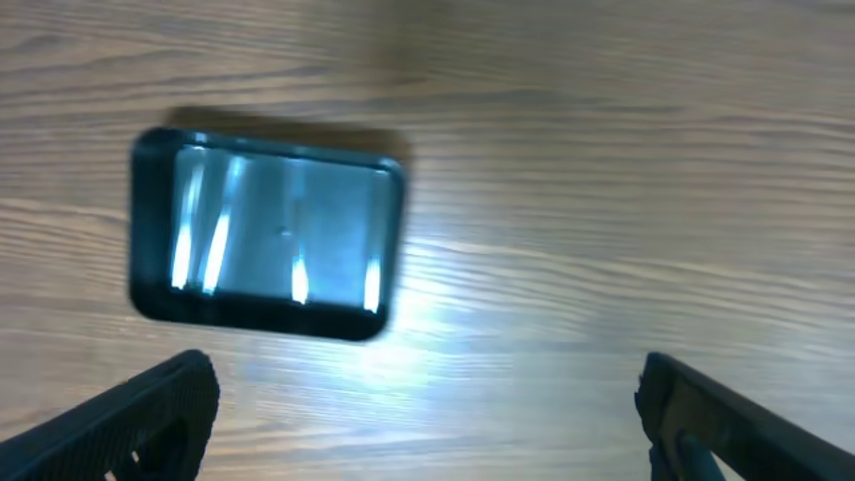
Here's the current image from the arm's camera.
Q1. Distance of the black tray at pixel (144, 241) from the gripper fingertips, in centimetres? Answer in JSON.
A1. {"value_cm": 29.2}

